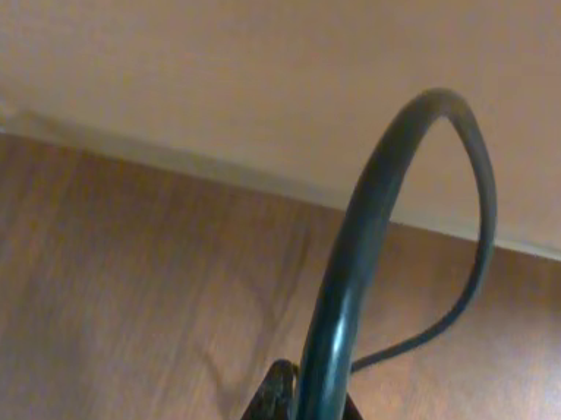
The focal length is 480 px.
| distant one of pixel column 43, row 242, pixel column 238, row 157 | pixel column 43, row 242 |
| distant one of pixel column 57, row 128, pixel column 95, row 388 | pixel column 57, row 128 |
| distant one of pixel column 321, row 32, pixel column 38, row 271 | pixel column 38, row 271 |
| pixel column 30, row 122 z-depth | 53 centimetres |
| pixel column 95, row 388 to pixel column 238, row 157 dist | 24 centimetres |
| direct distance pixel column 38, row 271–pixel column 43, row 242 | 3 centimetres |
